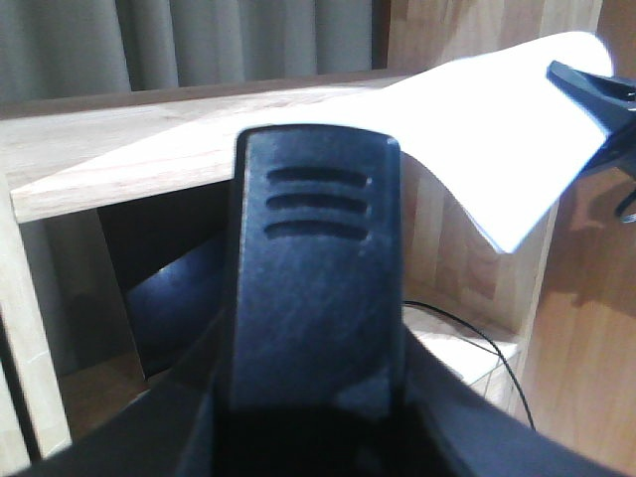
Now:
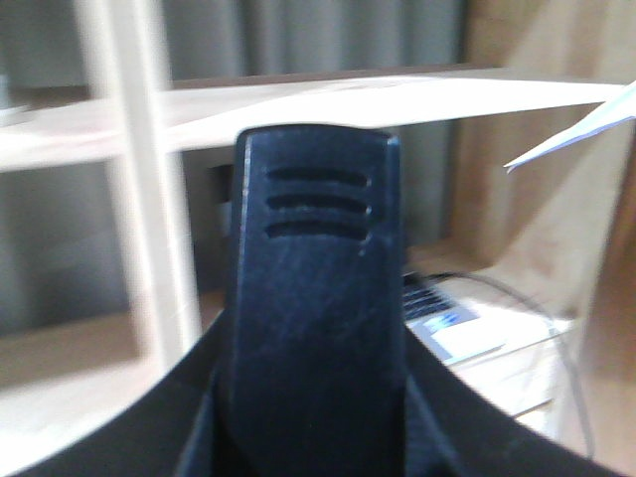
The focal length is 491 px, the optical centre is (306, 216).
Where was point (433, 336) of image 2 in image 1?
hidden
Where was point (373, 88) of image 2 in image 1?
[297, 106]
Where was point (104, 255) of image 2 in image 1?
out of view
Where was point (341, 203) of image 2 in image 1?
moved
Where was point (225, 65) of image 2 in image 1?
[106, 81]
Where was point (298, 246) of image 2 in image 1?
moved
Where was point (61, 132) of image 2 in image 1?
out of view
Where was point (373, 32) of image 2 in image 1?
[282, 37]
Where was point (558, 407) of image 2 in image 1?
hidden
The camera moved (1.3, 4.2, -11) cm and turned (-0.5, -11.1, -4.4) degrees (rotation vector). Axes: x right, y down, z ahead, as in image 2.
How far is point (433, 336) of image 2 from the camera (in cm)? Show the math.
Match in image 1: hidden, so can't triangulate
Estimated depth ≈ 67.8 cm
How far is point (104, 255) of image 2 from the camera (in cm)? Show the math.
Match in image 1: out of view, so can't triangulate
Estimated depth ≈ 75.0 cm
